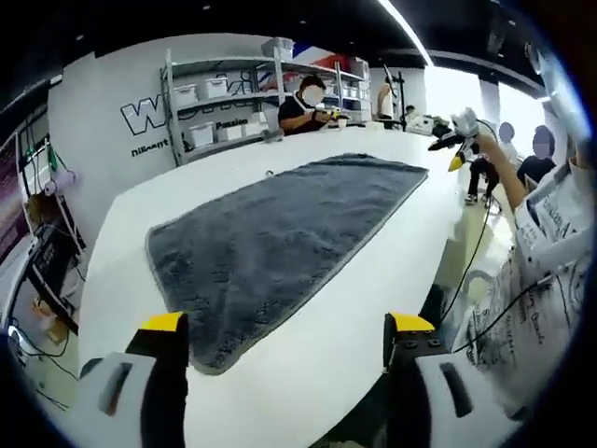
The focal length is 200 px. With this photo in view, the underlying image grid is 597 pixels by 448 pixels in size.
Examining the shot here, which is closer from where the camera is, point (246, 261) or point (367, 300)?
point (367, 300)

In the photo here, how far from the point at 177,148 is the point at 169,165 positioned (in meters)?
0.254

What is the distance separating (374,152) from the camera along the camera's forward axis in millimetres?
724

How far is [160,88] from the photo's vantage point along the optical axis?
1.671 m

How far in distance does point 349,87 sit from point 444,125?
2215 mm

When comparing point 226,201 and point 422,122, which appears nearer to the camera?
point 226,201

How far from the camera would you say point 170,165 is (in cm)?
219.1

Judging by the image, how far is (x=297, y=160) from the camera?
0.680 m

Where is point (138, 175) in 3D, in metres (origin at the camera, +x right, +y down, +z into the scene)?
(-1.990, -0.641, 1.890)

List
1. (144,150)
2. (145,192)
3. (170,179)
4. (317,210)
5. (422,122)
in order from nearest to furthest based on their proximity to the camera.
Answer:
(317,210)
(145,192)
(170,179)
(144,150)
(422,122)

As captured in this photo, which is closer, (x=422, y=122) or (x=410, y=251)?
(x=410, y=251)

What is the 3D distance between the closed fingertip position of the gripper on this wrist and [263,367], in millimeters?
73

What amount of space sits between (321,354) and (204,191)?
1.642ft

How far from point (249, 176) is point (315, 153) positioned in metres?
0.321

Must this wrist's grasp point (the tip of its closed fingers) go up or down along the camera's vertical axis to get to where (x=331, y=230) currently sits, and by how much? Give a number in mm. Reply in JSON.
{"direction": "up", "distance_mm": 45}

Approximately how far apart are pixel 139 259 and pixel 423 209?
53.7cm

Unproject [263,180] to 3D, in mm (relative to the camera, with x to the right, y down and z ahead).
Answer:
(-78, -117, 499)

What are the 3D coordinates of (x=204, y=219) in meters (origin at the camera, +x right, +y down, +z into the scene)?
(-0.163, -0.011, 0.336)

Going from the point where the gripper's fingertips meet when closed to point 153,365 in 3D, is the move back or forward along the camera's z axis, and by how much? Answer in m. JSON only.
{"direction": "back", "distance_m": 0.074}

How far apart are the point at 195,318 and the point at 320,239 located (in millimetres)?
182

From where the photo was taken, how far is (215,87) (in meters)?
1.695

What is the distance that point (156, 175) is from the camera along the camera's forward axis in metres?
2.084

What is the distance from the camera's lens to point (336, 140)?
102.4cm

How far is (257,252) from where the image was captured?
9.64 inches

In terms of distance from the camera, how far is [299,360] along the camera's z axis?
0.451 ft

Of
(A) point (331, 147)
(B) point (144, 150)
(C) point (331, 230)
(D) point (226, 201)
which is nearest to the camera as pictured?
(C) point (331, 230)

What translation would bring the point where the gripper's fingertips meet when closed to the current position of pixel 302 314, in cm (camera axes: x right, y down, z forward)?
(1.1, 3.5, 5.5)
